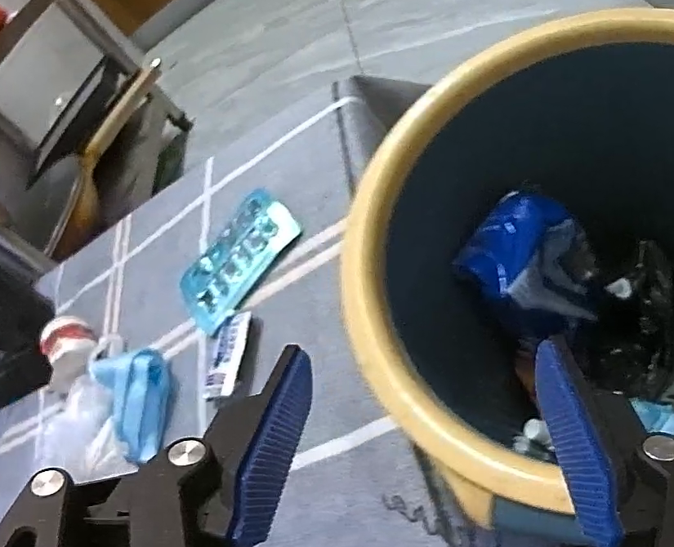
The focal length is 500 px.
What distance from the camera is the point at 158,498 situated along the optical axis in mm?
70

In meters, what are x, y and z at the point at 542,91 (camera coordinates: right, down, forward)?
(0.120, -0.108, 0.267)

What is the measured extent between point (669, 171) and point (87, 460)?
43.9 cm

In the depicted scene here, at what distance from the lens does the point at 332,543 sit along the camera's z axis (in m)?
0.215

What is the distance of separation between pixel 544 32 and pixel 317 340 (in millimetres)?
218

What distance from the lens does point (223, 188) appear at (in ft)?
1.344

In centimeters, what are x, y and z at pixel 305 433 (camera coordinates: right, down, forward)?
(-1.8, 8.3, 25.3)

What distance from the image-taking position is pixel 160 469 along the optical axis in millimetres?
76

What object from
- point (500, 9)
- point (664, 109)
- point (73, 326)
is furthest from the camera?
point (500, 9)

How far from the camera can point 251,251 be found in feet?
1.096

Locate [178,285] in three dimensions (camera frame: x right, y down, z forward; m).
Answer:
(-0.125, 0.011, 0.383)

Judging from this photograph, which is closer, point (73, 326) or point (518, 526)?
point (518, 526)

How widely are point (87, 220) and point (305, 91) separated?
1.466 feet

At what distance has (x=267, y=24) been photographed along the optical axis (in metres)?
1.150

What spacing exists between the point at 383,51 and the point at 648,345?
2.244 feet

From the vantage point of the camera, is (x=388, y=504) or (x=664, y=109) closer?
(x=388, y=504)

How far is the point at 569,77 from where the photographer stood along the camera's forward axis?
0.257 meters

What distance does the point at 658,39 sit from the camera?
0.210 metres

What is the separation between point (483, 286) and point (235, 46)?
3.675 ft

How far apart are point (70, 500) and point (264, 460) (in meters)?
0.036

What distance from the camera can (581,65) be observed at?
0.248m

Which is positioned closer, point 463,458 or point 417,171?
point 463,458

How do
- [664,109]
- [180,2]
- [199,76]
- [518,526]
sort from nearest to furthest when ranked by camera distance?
[518,526] → [664,109] → [199,76] → [180,2]
